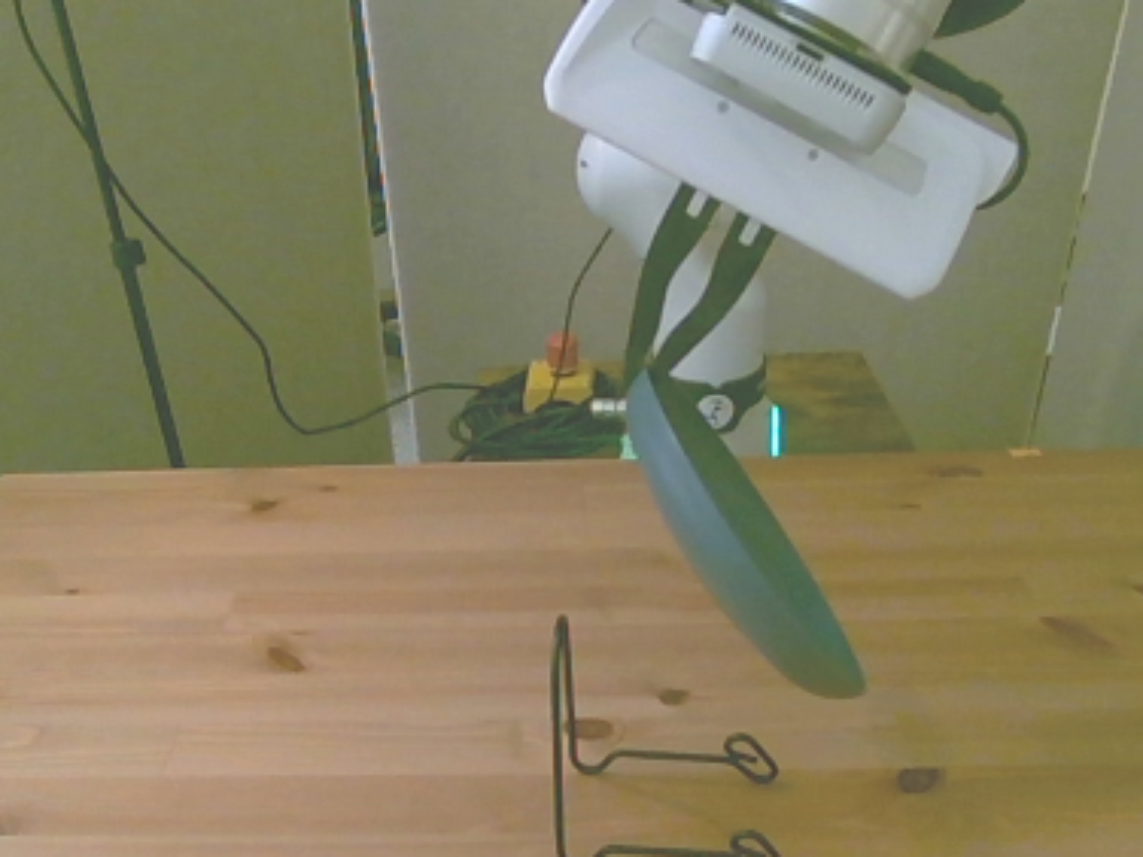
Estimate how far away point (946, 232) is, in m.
0.519
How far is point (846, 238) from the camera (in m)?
0.526
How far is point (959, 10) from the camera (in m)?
0.591
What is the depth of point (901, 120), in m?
0.510
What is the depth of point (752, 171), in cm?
52.5
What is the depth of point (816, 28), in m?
0.493
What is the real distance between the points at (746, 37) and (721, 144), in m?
0.044
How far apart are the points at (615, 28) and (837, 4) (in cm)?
9.6
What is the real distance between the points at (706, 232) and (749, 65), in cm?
7.2
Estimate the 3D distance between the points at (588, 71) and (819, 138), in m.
0.106
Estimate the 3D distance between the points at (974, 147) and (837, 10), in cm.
8.6
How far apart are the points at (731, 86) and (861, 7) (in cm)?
6.3
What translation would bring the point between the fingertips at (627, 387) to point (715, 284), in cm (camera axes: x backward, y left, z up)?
2.9, -3.8, 4.4
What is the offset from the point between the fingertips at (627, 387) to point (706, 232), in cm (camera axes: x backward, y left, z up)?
3.5, -3.3, 6.6
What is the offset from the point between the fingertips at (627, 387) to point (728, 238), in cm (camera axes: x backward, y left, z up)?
3.5, -4.3, 6.3
